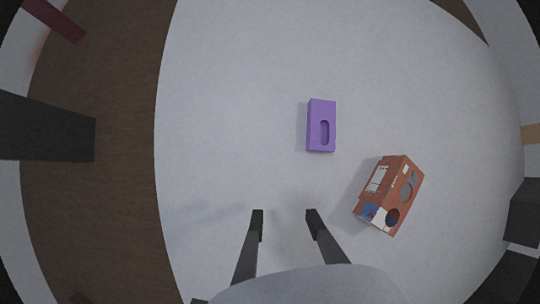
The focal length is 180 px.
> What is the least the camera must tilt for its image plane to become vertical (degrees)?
86°
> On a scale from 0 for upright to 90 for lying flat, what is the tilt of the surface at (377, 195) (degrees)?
0°
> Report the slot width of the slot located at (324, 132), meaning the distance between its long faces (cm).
1.3 cm
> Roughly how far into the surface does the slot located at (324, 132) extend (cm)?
1.0 cm
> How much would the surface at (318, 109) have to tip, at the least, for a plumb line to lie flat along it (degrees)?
90°
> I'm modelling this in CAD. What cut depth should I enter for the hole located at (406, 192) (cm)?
0.3 cm
